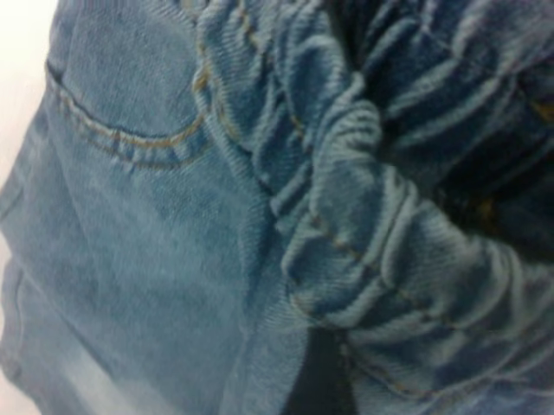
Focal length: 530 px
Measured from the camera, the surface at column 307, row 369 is four inches away.
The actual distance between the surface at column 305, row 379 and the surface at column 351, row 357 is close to one inch.
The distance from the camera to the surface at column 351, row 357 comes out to five inches.
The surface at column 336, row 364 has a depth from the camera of four inches.
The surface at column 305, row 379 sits four inches from the camera.
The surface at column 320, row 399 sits three inches from the camera.
